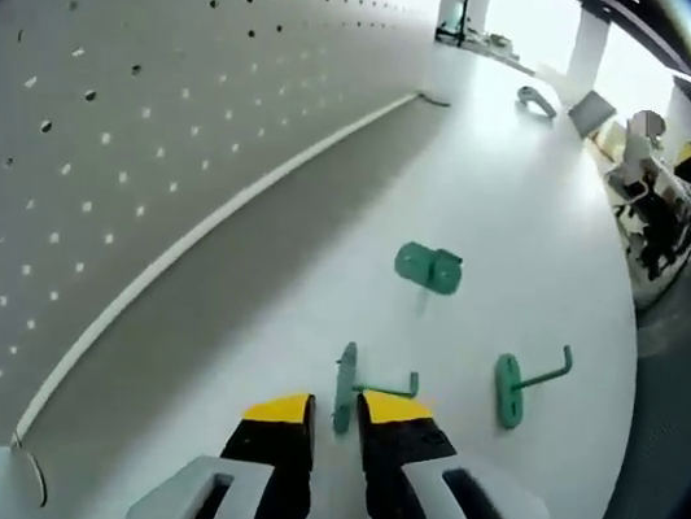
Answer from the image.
Q: Which of the spot at (300, 439) and the spot at (327, 358) is the camera farther from? Tell me briefly.
A: The spot at (327, 358).
Q: Which of the spot at (362, 376) and the spot at (219, 217) is the camera farther from? Tell me briefly.
A: The spot at (219, 217).
Q: Which of the spot at (349, 339) and the spot at (367, 226) is the camera farther from? Tell me briefly.
A: The spot at (367, 226).
Q: What's the z-distance of the spot at (528, 90) from the camera? Tell me briefly.
A: About 52.2 centimeters from the camera.
Q: What is the direct line distance between the spot at (349, 339) and the spot at (300, 439)? Tell me briefly.
A: ~7.8 centimeters
Q: Distance of the spot at (528, 90) relative to the spot at (367, 226)? Answer in a sentence.
A: The distance is about 73.3 centimeters.
